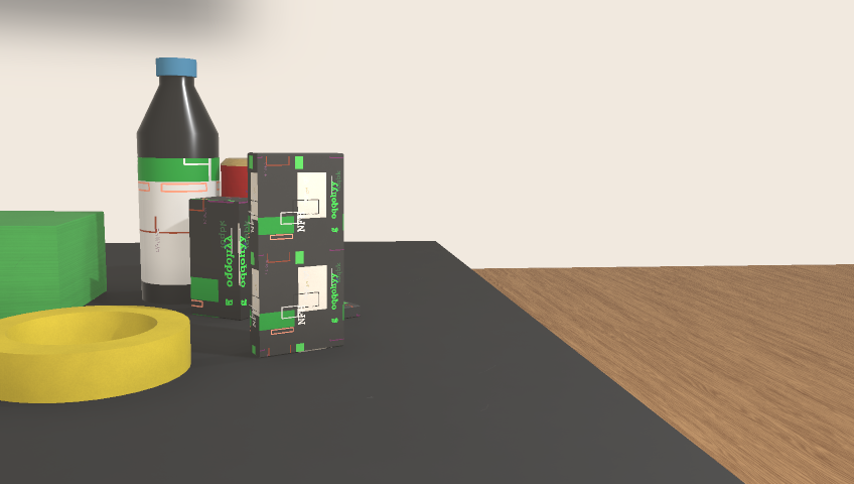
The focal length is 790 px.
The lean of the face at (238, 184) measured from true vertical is 0°.
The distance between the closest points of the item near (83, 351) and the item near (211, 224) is 7.6 centimetres.
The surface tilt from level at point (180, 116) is 64°.
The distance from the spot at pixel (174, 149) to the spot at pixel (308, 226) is 17.8 centimetres.
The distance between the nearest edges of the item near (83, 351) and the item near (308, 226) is 3.5 centimetres.
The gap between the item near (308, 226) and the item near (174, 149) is 15.3 centimetres.
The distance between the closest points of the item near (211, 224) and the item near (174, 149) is 2.1 centimetres.
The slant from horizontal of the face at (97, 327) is 90°.
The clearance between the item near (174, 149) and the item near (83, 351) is 11.4 centimetres.
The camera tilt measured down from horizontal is 8°.
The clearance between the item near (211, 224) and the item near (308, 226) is 8.0 centimetres.
